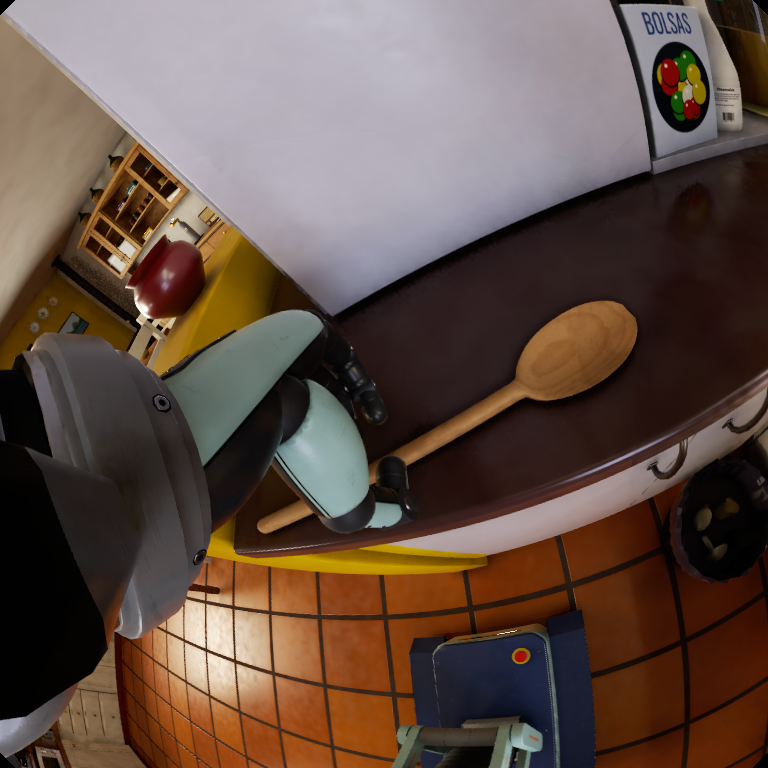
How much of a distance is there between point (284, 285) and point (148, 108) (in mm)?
330

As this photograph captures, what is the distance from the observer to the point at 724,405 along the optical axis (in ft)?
0.332

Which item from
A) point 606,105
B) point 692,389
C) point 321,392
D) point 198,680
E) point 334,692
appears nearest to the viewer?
point 321,392

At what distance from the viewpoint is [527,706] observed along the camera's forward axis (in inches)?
17.69

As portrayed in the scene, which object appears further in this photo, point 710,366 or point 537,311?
point 537,311

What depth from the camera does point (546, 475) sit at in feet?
0.477

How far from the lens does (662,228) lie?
161 millimetres

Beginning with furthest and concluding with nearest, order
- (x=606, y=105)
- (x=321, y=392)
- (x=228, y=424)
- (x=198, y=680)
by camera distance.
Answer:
(x=198, y=680) → (x=606, y=105) → (x=321, y=392) → (x=228, y=424)

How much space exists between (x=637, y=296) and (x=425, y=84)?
0.199 metres

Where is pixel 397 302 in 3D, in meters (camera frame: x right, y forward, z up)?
(0.012, 0.279, 0.072)

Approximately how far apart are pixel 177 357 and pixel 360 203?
0.236 meters

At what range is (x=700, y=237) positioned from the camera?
138 mm

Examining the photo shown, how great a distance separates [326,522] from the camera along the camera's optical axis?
10.7 cm

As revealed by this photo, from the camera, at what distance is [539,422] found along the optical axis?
0.161 m

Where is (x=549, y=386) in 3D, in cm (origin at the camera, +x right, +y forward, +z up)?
(9.1, 16.1, -0.1)

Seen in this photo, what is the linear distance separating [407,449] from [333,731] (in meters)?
1.494

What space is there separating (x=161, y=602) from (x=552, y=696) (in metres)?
0.959

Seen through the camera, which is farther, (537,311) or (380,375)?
(380,375)

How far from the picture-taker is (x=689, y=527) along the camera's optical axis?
0.474m

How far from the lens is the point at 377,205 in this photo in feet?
0.737

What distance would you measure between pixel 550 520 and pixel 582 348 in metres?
0.370

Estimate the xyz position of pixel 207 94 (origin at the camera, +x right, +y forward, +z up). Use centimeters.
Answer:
(-12.1, 13.1, 19.8)

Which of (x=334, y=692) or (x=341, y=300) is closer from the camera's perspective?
(x=341, y=300)
